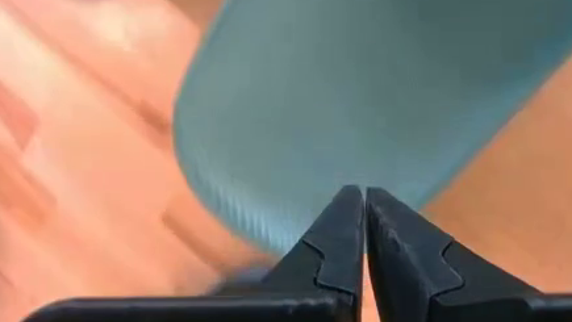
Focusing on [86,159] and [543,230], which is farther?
[86,159]

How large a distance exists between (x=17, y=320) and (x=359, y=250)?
16.30 inches

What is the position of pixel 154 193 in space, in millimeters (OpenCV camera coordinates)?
(-99, 24, 340)

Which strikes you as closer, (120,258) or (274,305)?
(274,305)

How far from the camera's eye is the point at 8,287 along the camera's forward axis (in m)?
0.390

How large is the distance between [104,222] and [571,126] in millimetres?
344

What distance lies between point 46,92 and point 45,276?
0.151 meters

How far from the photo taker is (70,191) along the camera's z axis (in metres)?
0.363

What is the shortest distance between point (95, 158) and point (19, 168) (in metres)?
0.074

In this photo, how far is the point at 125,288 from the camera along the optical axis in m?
0.356

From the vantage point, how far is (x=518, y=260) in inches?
10.43

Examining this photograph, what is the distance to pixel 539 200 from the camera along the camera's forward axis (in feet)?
0.842

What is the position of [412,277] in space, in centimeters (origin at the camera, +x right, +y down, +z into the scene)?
(2.1, 1.9, 6.8)

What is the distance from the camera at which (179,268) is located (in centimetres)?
34.0

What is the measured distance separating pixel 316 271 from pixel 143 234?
30.7 cm

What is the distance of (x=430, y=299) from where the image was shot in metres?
0.061

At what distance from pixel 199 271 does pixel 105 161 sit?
113mm

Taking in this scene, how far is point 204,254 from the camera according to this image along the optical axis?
0.333m

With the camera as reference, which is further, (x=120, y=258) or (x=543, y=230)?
(x=120, y=258)

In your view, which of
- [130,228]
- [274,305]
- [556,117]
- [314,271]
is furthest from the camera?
[130,228]

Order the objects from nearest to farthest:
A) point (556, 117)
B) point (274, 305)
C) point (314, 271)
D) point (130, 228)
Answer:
point (274, 305) < point (314, 271) < point (556, 117) < point (130, 228)

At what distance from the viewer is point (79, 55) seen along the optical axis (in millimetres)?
348

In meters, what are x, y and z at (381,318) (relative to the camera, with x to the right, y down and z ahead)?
(0.020, 0.033, 0.090)
